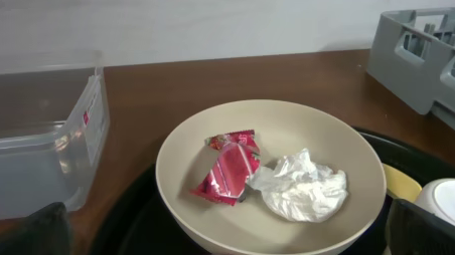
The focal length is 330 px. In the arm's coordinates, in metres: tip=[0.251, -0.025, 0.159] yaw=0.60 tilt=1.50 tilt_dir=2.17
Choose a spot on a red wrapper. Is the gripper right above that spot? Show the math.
Red wrapper: at (230, 168)
Going straight down, the gripper lands: below the picture
Error right in the picture ~ -0.002 m
Error up in the picture ~ 0.160 m
Picture right, in the arm's axes = (cos(yaw), sin(yaw)) = (cos(0.60), sin(0.60)) = (0.825, 0.565)
Picture up, in the arm's axes = (-sin(yaw), cos(yaw)) = (-0.565, 0.825)
Move = error right * picture right + error up * picture up = -0.002 * (0.825, 0.565) + 0.160 * (-0.565, 0.825) = (-0.092, 0.131) m
Goal = tip + move = (0.251, -0.025) + (-0.092, 0.131) = (0.159, 0.106) m
Length of the move = sqrt((-0.092)**2 + 0.131**2) = 0.160 m
Lined up (within 0.02 m)? 0.160 >= 0.02, so no
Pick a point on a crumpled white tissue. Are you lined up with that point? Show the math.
Crumpled white tissue: at (304, 188)
Going straight down, the gripper lands: below the picture
Error right in the picture ~ 0.064 m
Error up in the picture ~ 0.149 m
Picture right, in the arm's axes = (cos(yaw), sin(yaw)) = (cos(0.60), sin(0.60)) = (0.825, 0.565)
Picture up, in the arm's axes = (-sin(yaw), cos(yaw)) = (-0.565, 0.825)
Move = error right * picture right + error up * picture up = 0.064 * (0.825, 0.565) + 0.149 * (-0.565, 0.825) = (-0.031, 0.159) m
Goal = tip + move = (0.251, -0.025) + (-0.031, 0.159) = (0.220, 0.134) m
Length of the move = sqrt((-0.031)**2 + 0.159**2) = 0.162 m
Lined up (within 0.02 m)? 0.162 >= 0.02, so no
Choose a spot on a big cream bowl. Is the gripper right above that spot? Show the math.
Big cream bowl: at (312, 139)
Going straight down, the gripper lands: below the picture
Error right in the picture ~ 0.089 m
Error up in the picture ~ 0.231 m
Picture right, in the arm's axes = (cos(yaw), sin(yaw)) = (cos(0.60), sin(0.60)) = (0.825, 0.565)
Picture up, in the arm's axes = (-sin(yaw), cos(yaw)) = (-0.565, 0.825)
Move = error right * picture right + error up * picture up = 0.089 * (0.825, 0.565) + 0.231 * (-0.565, 0.825) = (-0.057, 0.241) m
Goal = tip + move = (0.251, -0.025) + (-0.057, 0.241) = (0.194, 0.216) m
Length of the move = sqrt((-0.057)**2 + 0.241**2) = 0.248 m
Lined up (within 0.02 m)? 0.248 >= 0.02, so no
